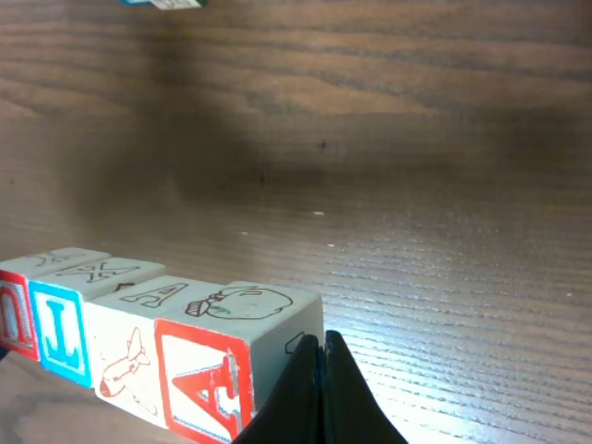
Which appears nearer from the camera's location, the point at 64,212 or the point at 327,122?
the point at 327,122

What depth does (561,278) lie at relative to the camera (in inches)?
6.47

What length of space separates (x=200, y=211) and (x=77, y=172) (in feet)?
0.334

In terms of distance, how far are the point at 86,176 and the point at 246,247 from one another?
12.7cm

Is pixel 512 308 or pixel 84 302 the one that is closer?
pixel 84 302

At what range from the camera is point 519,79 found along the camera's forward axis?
6.83 inches

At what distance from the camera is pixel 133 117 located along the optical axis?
0.832 ft

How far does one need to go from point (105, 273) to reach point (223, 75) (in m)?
0.143

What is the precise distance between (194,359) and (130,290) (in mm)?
39

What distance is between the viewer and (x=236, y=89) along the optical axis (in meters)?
0.227

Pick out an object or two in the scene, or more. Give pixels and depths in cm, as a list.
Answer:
- V-lettered red block (205, 385): 9.1 cm
- white block (121, 358): 10.6 cm

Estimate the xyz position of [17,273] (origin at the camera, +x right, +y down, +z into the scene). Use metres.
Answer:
(-0.090, 0.017, 0.132)

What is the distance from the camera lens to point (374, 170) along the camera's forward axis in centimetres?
19.6

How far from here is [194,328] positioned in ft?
0.297

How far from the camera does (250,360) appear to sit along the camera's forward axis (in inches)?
3.30

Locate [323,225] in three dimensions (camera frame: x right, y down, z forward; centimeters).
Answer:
(1.4, 0.2, 20.4)

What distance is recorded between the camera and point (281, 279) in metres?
0.212

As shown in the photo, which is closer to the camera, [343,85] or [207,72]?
[343,85]
